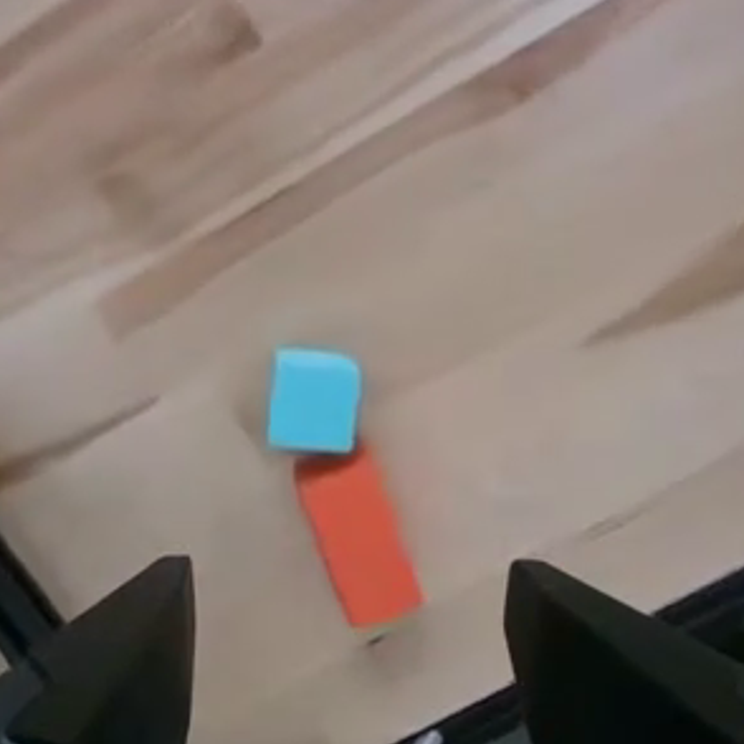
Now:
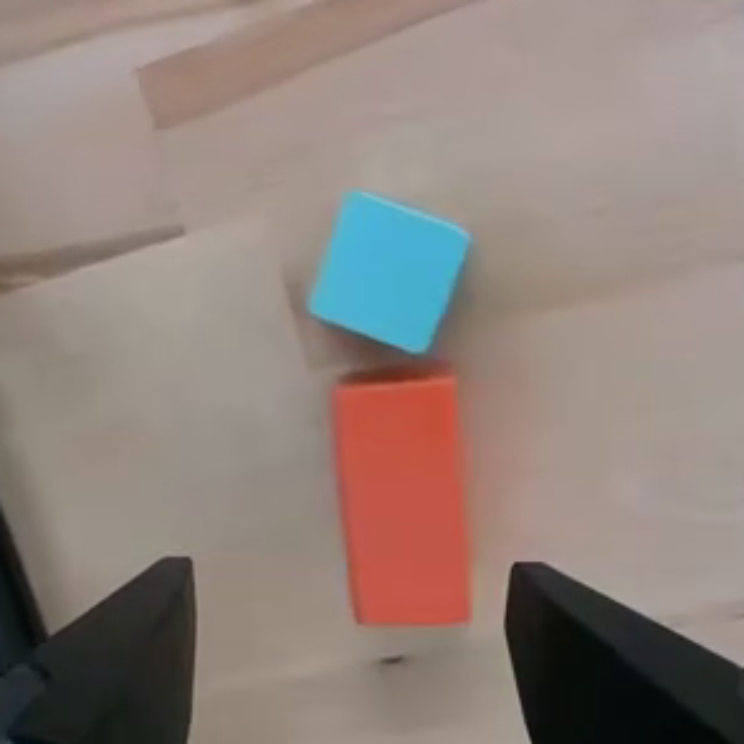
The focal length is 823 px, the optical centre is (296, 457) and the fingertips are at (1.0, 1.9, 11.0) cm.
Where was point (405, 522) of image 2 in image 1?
[369, 555]
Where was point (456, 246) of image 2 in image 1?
[355, 376]
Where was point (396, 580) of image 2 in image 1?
[370, 592]
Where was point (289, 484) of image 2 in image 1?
[274, 545]
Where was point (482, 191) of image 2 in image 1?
[354, 326]
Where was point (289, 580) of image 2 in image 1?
[291, 609]
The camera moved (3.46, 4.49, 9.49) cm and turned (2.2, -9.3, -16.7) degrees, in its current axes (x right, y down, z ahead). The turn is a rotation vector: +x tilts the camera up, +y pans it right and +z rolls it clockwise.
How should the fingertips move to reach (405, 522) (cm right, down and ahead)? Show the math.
In image 1: (369, 555)
Lens distortion: small
Corrected for the turn = (369, 555) rotated by (-2.2, 9.3, 16.7) degrees = (468, 627)
Disparity in y = 627 − 522 = 105 px
Pixels from centre = 627 − 457 = 170 px
Depth = (focal length × move down − pixels from centre × move ahead) ÷ disparity = (823 × 4.49 − 170 × 9.49) ÷ 105 = (3695.27 − 1613.3) ÷ 105 = 2081.97 ÷ 105 = 19.8 cm
Right of the camera = (x − centre x) × depth ÷ focal length = (405 − 296) × 19.8 ÷ 823 = 2.6 cm
Down from the camera = (y − centre y) × depth ÷ focal length = (522 − 457) × 19.8 ÷ 823 = 1.6 cm
Offset = (right, down, depth) − fingertips = (2.6, 1.6, 19.8) − (1.0, 1.9, 11.0) = (1.6, -0.3, 8.8) cm
If I closed now, would that point be between the fingertips? no
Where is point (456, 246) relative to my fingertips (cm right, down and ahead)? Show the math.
In image 1: (355, 376)
Lens distortion: small
Corrected for the turn = (355, 376) rotated by (-2.2, 9.3, 16.7) degrees = (507, 446)
Disparity in y = 446 − 246 = 200 px
Pixels from centre = 446 − 457 = -11 px
Depth = (focal length × move down − pixels from centre × move ahead) ÷ disparity = (823 × 4.49 − (-11) × 9.49) ÷ 200 = (3695.27 − (-104.39)) ÷ 200 = 3799.66 ÷ 200 = 19.0 cm
Right of the camera = (x − centre x) × depth ÷ focal length = (456 − 296) × 19.0 ÷ 823 = 3.7 cm
Down from the camera = (y − centre y) × depth ÷ focal length = (246 − 457) × 19.0 ÷ 823 = -4.9 cm
Offset = (right, down, depth) − fingertips = (3.7, -4.9, 19.0) − (1.0, 1.9, 11.0) = (2.7, -6.8, 8.0) cm
If I closed now, would that point be between the fingertips? no
